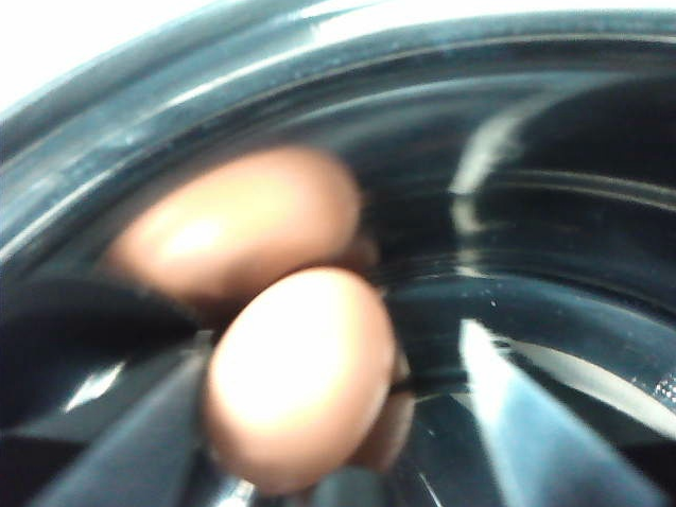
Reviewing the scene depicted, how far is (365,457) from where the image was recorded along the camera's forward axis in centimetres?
12.2

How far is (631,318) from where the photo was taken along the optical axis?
139 millimetres

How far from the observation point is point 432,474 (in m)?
0.157

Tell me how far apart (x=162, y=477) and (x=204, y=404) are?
0.016 m

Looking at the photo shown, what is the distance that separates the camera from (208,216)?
0.328 ft

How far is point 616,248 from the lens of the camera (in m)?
0.130

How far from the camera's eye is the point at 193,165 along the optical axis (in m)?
0.089

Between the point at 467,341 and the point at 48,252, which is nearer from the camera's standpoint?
the point at 48,252

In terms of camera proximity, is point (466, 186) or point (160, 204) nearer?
point (160, 204)

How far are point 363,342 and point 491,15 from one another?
66 millimetres

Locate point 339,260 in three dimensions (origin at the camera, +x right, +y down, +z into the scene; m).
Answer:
(0.000, 0.002, 0.125)

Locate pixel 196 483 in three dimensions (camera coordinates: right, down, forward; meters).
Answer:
(-0.033, 0.055, 0.115)

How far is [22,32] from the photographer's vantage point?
84 mm

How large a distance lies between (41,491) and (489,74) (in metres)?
0.101

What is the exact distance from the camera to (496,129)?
0.355 feet

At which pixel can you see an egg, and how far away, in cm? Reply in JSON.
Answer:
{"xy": [299, 376], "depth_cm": 9.3}

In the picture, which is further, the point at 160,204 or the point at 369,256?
the point at 369,256

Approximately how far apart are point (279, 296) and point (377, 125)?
1.69 inches
